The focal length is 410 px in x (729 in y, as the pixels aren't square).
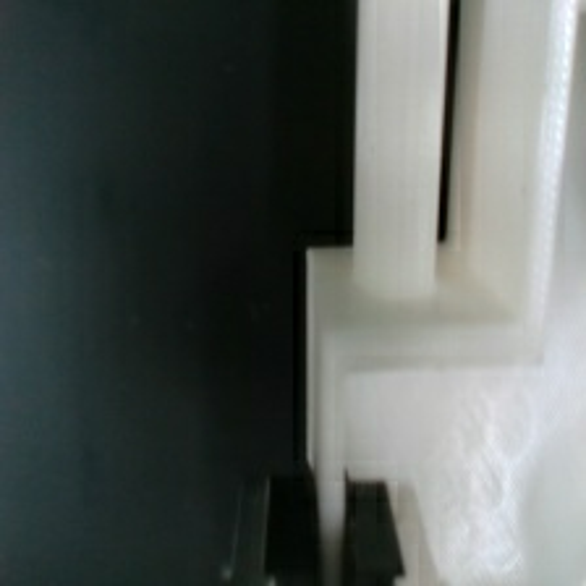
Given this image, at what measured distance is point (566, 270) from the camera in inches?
4.32

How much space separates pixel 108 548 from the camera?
108 mm

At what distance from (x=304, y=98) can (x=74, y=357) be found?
0.210 ft

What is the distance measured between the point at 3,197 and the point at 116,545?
0.179 feet

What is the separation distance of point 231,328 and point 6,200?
52 mm

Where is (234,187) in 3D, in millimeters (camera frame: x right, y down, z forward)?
(-14, -13, 94)

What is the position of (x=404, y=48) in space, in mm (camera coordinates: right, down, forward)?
(24, -30, 92)

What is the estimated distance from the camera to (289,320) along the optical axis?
0.332ft

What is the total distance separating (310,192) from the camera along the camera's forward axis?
9.8 cm

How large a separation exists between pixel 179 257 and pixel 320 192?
0.113 feet

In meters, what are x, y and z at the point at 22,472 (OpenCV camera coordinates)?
(-0.068, 0.026, 0.103)

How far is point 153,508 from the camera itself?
10.7cm

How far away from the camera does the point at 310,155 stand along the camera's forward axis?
0.308 feet

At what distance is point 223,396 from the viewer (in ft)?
0.336

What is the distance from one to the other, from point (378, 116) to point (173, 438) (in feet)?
0.217

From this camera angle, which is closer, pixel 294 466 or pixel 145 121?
pixel 145 121

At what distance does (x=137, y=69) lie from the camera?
0.289 feet

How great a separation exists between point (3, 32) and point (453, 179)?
10.6 centimetres

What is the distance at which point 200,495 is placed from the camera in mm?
107
